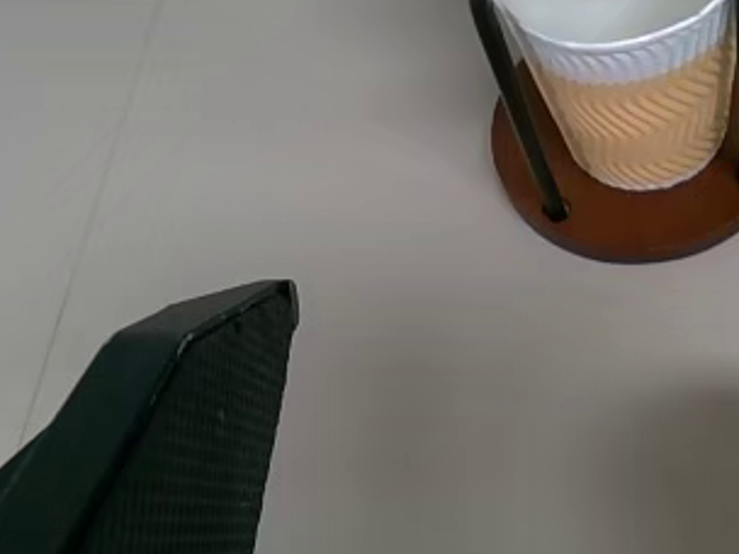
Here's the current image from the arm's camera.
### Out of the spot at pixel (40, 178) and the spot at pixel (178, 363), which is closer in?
the spot at pixel (178, 363)

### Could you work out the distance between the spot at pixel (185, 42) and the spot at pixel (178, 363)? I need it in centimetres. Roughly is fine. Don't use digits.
thirty-six centimetres

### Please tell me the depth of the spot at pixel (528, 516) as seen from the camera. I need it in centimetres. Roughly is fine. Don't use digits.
twenty-eight centimetres

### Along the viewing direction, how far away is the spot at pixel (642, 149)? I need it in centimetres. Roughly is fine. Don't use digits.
twenty-seven centimetres

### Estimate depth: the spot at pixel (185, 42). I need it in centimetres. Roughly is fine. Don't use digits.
forty-two centimetres

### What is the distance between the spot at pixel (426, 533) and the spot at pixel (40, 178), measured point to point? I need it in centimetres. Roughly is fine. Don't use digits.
twenty-two centimetres

